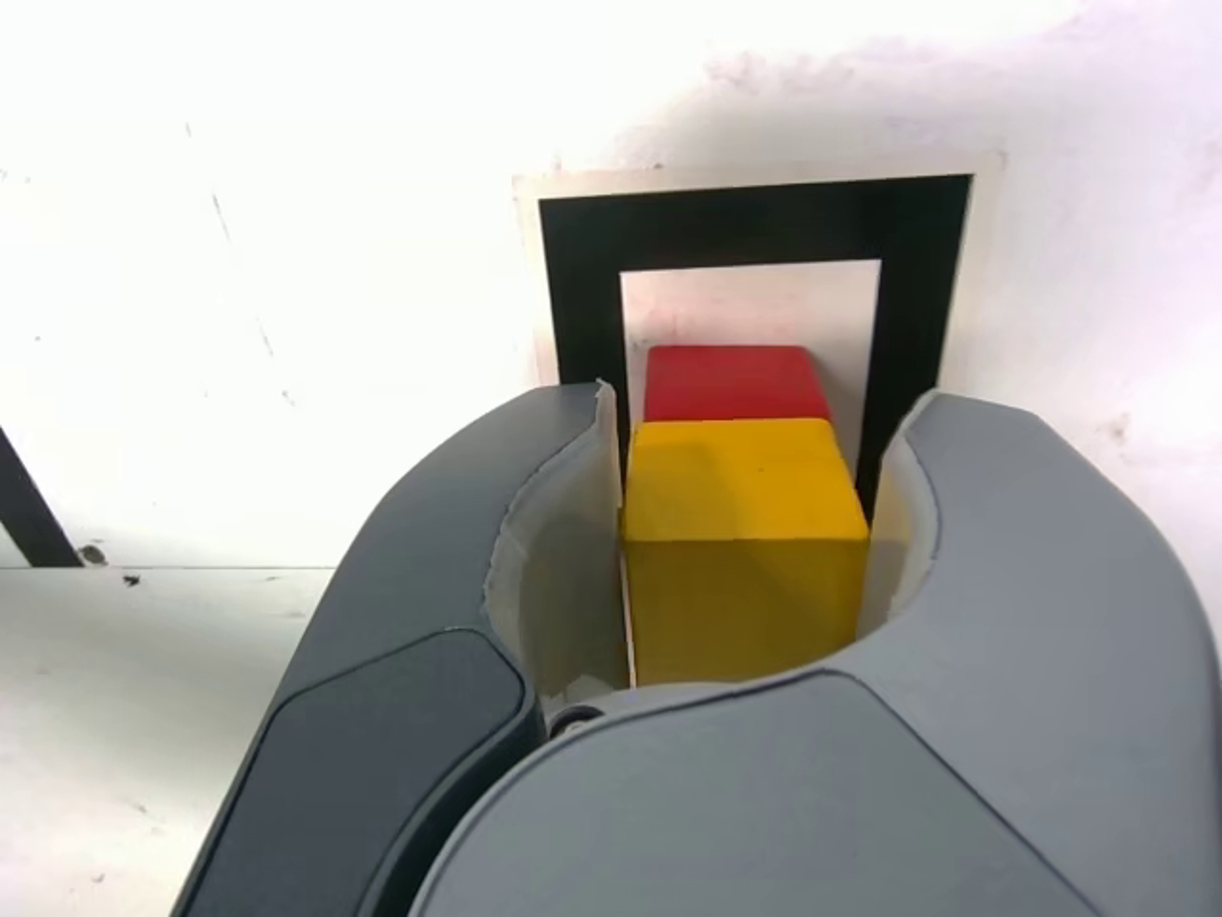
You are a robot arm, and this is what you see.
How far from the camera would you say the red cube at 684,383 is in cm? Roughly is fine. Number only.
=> 17
